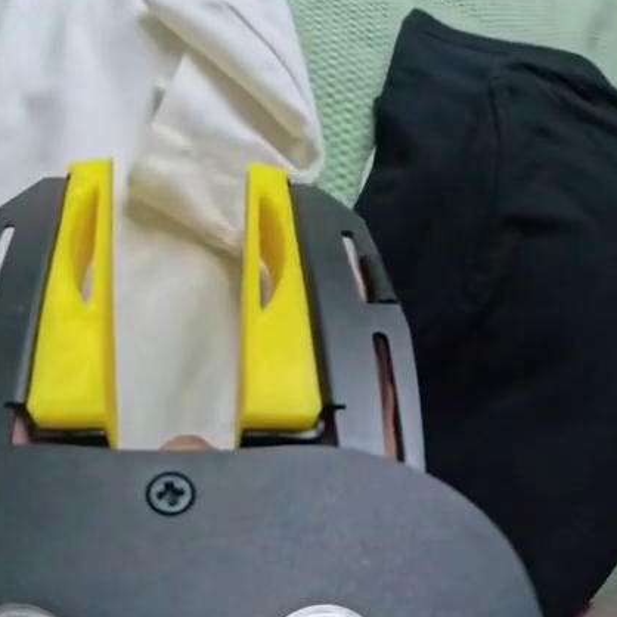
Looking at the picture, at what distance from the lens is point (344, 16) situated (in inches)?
9.60

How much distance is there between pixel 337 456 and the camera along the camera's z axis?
6.1 cm

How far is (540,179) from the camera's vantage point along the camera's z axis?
0.187m

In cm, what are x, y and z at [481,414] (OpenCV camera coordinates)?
(7.5, 4.7, 17.7)

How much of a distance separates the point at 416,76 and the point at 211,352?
19.1 cm

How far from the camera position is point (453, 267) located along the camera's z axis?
0.180 metres

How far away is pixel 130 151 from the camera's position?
18.2 cm

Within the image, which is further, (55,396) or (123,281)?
(123,281)

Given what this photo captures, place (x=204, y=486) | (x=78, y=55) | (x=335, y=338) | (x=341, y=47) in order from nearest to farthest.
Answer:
(x=204, y=486)
(x=335, y=338)
(x=78, y=55)
(x=341, y=47)

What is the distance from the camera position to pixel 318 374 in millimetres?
76

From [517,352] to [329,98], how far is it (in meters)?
0.173

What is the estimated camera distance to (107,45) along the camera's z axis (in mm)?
178

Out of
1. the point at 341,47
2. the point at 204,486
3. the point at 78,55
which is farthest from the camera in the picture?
the point at 341,47

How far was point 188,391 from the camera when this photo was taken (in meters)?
0.181

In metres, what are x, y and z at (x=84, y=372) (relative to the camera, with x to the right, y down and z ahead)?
(-0.037, 0.013, 0.064)

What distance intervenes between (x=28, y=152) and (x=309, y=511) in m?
0.206

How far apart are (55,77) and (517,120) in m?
0.253

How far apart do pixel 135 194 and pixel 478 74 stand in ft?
0.674

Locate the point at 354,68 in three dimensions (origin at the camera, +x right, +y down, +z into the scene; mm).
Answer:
(38, -150, 241)

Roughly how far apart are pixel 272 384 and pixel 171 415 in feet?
0.402

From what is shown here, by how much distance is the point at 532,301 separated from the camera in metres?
0.178

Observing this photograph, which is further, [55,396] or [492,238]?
[492,238]
